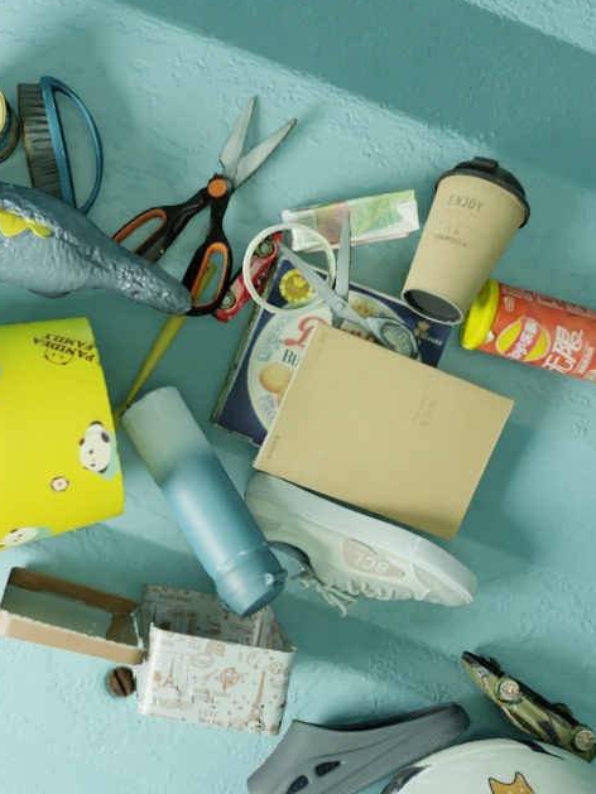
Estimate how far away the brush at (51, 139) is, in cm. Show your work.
Edges: (48, 76), (78, 210)
Real span across the view ≈ 13.0 cm
Apparent span = √((78 - 48)² + (210 - 76)²) = 137 px
Focal length ≈ 1160 px
Depth = focal length · real span / apparent span = 1160 · 13.0 / 137 = 110.1 cm
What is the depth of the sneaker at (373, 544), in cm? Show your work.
Edges: (243, 497), (476, 591)
Real span across the view ≈ 23.9 cm
Apparent span = √((476 - 243)² + (591 - 497)²) = 251 px
Depth = focal length · real span / apparent span = 1160 · 23.9 / 251 = 110.5 cm
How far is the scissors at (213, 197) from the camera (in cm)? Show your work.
Edges: (152, 261), (296, 120)
Real span across the view ≈ 19.3 cm
Apparent span = √((296 - 152)² + (261 - 120)²) = 202 px
Depth = focal length · real span / apparent span = 1160 · 19.3 / 202 = 110.8 cm
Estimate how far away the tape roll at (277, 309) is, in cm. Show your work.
Edges: (242, 268), (336, 269)
Real span across the view ≈ 8.8 cm
Apparent span = √((336 - 242)² + (269 - 268)²) = 94 px
Depth = focal length · real span / apparent span = 1160 · 8.8 / 94 = 108.6 cm
